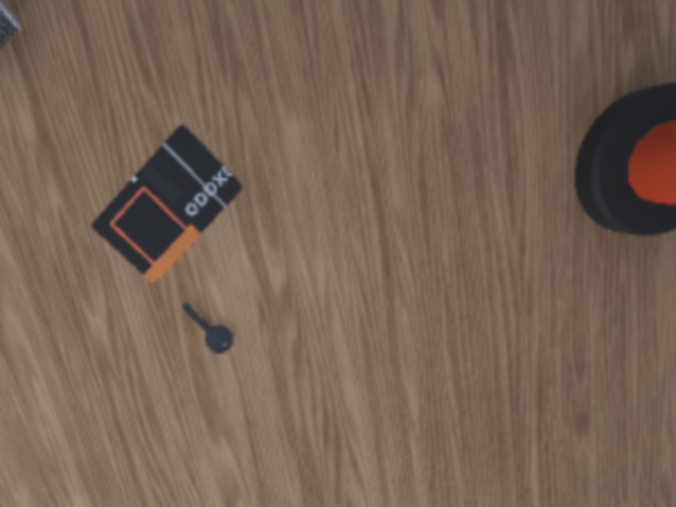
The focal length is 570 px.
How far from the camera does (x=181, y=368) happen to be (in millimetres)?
375

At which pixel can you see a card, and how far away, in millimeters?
[167,203], 359 millimeters

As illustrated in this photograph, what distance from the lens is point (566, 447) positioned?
450 mm

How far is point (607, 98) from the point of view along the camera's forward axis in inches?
16.34

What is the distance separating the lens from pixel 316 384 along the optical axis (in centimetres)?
39.9

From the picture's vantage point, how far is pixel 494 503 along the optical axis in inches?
17.52

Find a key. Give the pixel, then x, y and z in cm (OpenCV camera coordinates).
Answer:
(212, 334), at (-8.6, 5.6, 37.4)

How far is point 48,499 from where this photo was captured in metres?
0.364

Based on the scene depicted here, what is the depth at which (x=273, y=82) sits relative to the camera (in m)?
0.366

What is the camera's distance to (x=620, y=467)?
46.3 centimetres
